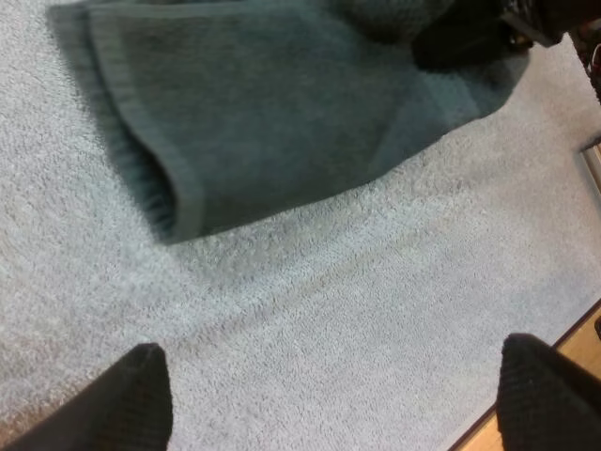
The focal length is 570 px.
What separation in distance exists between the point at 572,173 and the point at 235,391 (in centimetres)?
37.6

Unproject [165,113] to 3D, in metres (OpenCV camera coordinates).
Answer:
(-0.077, -0.064, 0.301)

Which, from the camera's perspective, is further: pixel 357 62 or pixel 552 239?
pixel 552 239

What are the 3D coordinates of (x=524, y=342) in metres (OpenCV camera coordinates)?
(0.034, 0.017, 0.093)

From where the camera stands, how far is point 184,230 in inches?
11.90

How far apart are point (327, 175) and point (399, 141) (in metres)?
0.063

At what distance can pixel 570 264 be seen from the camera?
0.486 m

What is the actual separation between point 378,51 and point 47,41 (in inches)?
7.71

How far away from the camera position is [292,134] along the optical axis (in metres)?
0.333

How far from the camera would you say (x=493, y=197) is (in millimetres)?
451

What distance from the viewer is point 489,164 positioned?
0.457 m

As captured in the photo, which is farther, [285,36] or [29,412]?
[285,36]

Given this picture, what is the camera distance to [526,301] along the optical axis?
44.5 centimetres

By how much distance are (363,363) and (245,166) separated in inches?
5.46

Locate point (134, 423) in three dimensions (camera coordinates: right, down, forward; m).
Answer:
(-0.025, 0.026, 0.081)

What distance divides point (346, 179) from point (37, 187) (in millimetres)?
177

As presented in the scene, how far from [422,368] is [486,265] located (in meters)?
0.104

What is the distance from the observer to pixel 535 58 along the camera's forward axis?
20.72 inches

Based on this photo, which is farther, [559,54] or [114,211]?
[559,54]

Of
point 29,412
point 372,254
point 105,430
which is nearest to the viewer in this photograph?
point 105,430

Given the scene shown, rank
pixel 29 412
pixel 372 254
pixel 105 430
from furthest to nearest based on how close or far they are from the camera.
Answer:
pixel 372 254
pixel 29 412
pixel 105 430

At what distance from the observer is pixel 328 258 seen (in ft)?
1.156

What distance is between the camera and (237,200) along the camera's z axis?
0.315 metres
